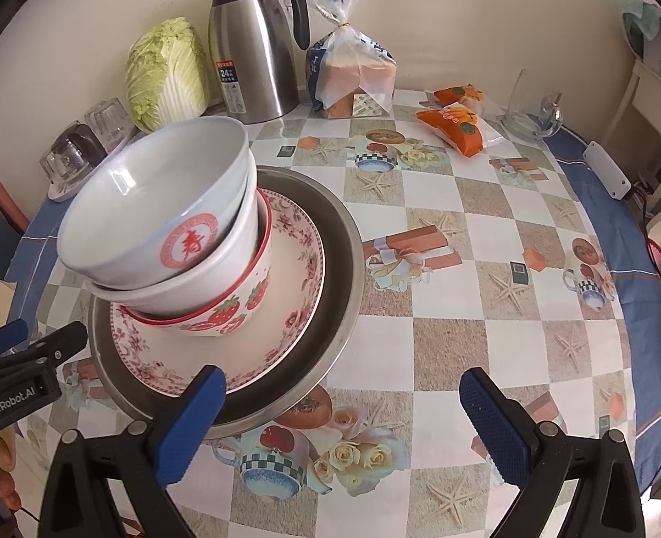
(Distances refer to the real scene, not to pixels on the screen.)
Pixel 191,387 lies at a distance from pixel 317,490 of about 14 cm.
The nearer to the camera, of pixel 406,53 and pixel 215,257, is pixel 215,257.
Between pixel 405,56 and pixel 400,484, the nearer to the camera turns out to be pixel 400,484.
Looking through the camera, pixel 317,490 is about 15 cm away.
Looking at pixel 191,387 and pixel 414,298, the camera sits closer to pixel 191,387.
